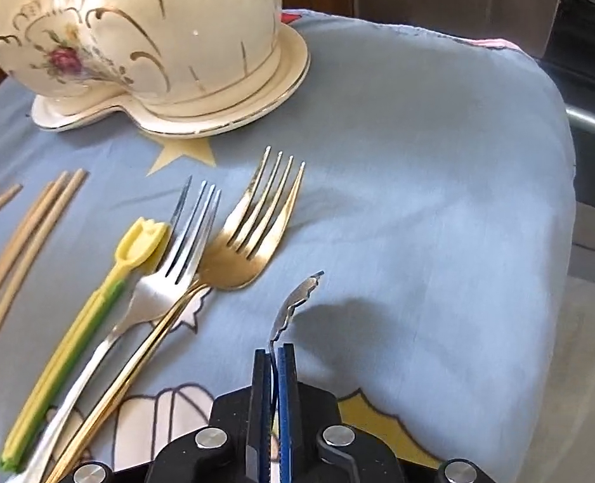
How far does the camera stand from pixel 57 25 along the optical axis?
133mm

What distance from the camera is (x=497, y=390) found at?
119mm

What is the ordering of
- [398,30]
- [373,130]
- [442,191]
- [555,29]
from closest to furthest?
[442,191]
[373,130]
[398,30]
[555,29]

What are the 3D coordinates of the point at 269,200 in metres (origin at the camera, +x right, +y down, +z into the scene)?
(-0.012, -0.018, 0.168)

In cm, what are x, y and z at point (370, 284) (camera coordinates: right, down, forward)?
(2.7, 1.6, 14.5)

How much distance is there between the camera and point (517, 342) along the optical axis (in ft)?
0.414

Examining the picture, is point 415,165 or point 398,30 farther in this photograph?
point 398,30

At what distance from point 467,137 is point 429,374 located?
113mm

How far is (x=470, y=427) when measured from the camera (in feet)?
0.375

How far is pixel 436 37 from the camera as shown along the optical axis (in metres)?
0.209

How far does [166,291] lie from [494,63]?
22.0 centimetres

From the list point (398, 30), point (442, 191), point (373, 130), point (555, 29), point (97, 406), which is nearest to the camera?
point (97, 406)

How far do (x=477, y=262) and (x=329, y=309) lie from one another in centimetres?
6.2

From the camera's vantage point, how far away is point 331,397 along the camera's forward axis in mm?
95

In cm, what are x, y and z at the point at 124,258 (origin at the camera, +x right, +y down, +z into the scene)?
(-7.7, 0.7, 16.2)

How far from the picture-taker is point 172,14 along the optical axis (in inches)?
4.71

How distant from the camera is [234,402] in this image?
0.301 ft

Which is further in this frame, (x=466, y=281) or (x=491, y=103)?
(x=491, y=103)

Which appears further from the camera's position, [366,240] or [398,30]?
[398,30]

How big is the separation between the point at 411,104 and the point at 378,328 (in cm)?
11.6

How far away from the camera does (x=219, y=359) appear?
5.46 inches

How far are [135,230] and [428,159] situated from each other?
0.138 m

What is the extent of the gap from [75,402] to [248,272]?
0.307 ft
